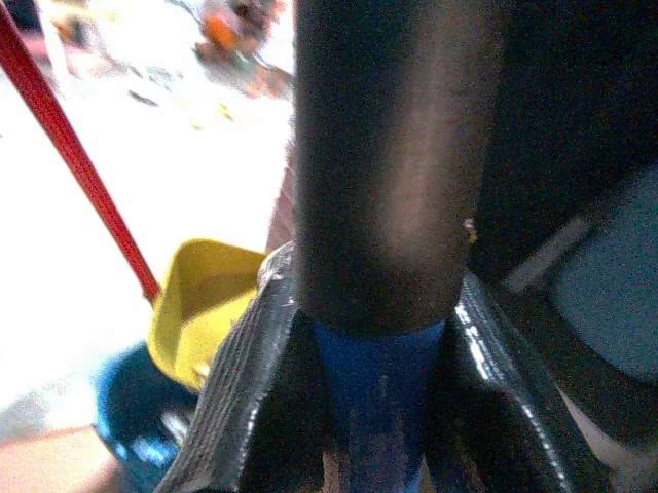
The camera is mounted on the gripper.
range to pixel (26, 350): 938 mm
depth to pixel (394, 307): 56 mm
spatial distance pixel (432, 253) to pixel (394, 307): 9 mm
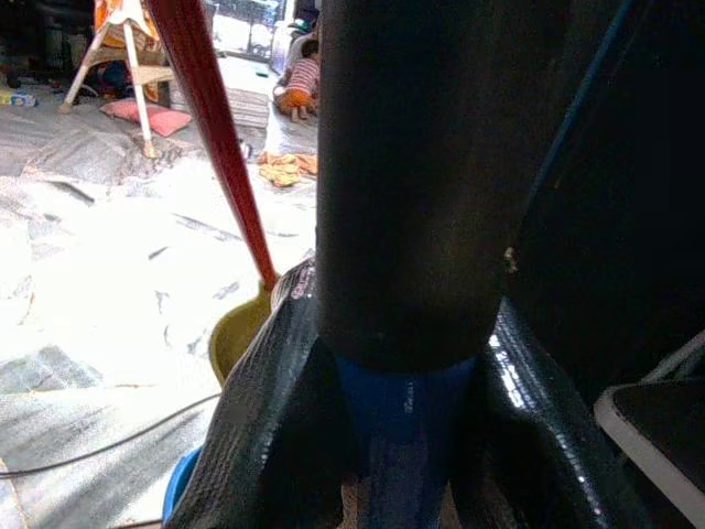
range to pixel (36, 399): 965 mm
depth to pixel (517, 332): 64 mm
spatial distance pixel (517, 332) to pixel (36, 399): 1184 mm
